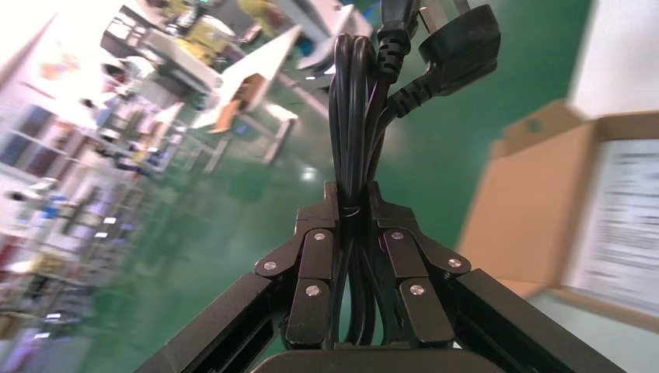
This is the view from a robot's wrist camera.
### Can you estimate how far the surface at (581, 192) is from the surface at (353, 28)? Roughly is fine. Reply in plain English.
My estimate is 239 centimeters.

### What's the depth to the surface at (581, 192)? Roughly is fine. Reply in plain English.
It's about 43 centimeters away.

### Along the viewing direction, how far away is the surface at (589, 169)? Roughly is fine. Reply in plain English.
44 centimeters.

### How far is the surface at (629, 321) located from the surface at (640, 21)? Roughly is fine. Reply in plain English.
Estimated: 41 centimeters.

